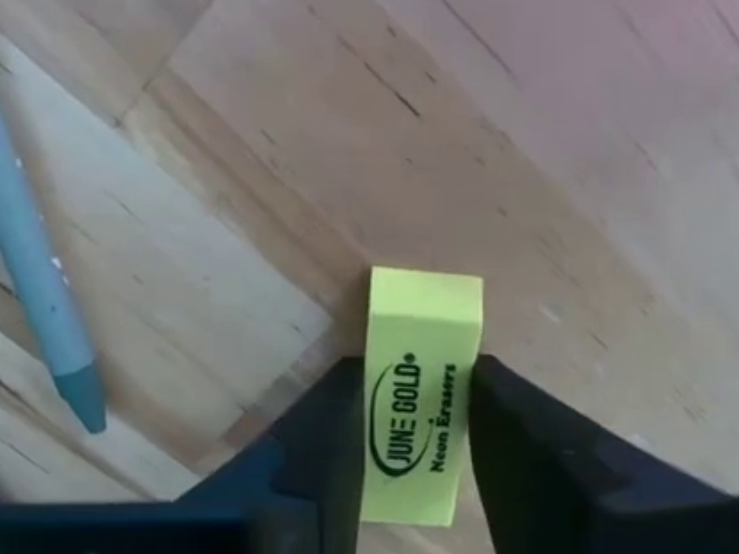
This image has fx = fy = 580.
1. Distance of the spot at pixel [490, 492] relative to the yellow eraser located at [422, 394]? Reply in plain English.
Around 1.8 cm, point to point.
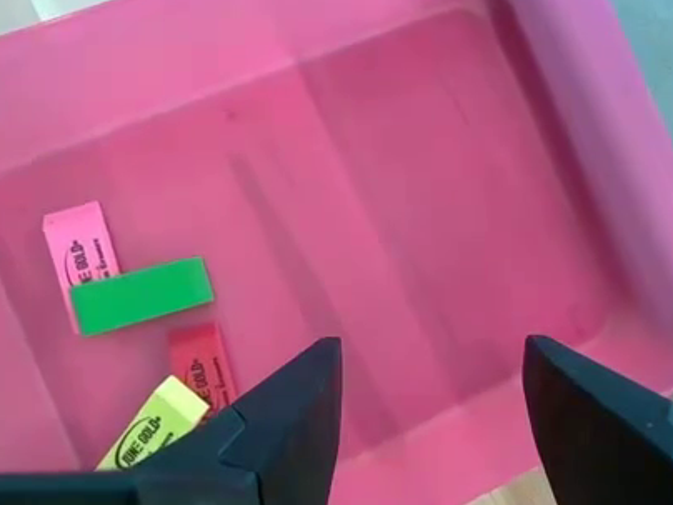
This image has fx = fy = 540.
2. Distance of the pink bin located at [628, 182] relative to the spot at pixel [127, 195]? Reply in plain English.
Around 20.9 cm, point to point.
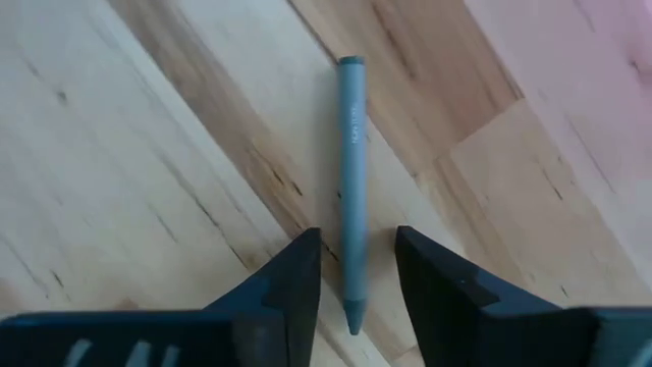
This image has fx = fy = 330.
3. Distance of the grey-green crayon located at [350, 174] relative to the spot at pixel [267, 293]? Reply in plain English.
Around 4.7 cm, point to point.
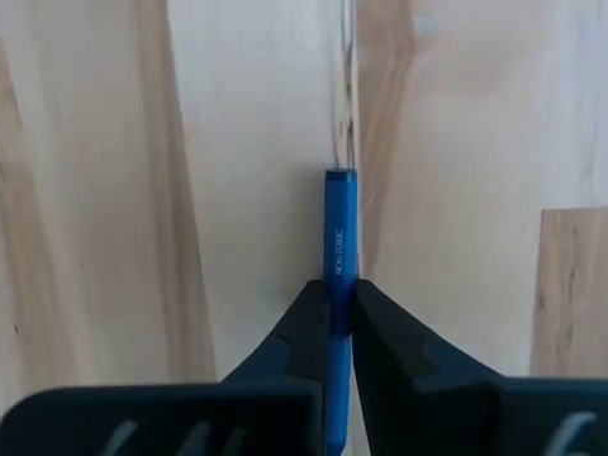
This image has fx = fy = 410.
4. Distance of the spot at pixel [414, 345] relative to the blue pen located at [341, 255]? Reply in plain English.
Around 2.5 cm, point to point.
